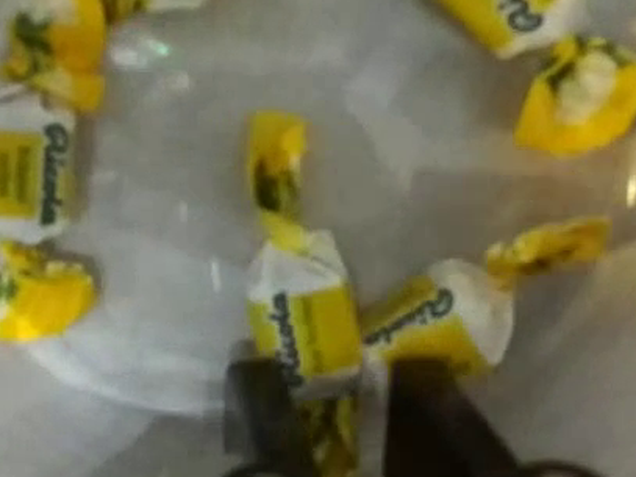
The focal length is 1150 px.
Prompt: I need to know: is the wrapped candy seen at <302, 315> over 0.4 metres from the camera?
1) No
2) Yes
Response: 1

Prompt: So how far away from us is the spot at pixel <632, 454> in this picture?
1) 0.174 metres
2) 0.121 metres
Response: 1

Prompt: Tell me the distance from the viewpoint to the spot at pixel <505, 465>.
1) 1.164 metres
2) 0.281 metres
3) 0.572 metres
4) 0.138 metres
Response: 4

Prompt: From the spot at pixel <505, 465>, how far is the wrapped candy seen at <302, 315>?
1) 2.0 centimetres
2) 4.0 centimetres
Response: 2

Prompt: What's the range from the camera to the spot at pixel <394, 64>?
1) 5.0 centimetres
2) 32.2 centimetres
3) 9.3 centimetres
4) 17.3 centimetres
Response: 4

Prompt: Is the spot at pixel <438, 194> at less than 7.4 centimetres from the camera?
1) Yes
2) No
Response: 2

